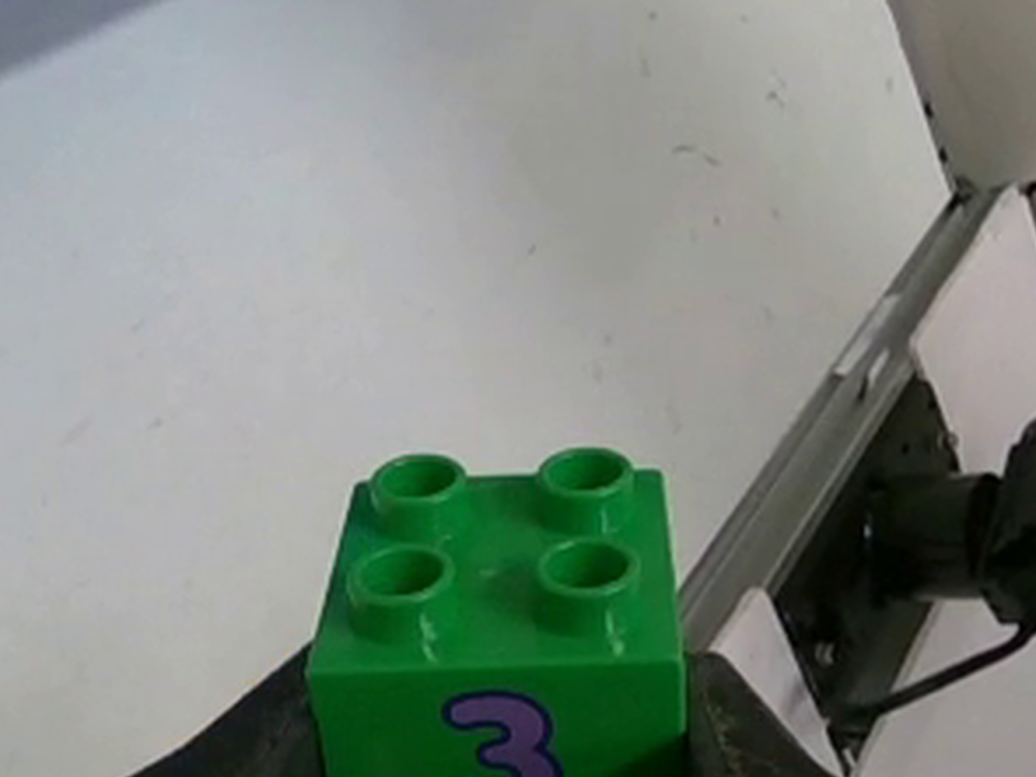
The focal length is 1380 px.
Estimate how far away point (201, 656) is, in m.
0.396
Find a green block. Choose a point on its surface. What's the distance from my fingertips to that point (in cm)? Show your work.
Where the fingertips would meet: pixel (515, 679), depth ≈ 14.9 cm
Green block: pixel (502, 642), depth ≈ 11.8 cm
Ahead = object depth - fingertip depth = 11.8 - 14.9 = -3.1 cm
Right of the fingertips ≈ 0.0 cm
Down from the fingertips ≈ -0.7 cm
Distance = √(ahead² + right² + down²) = √((-3.1)² + 0.0² + (-0.7)²) = 3.2 cm
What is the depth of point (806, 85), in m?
0.675
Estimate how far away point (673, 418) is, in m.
0.579
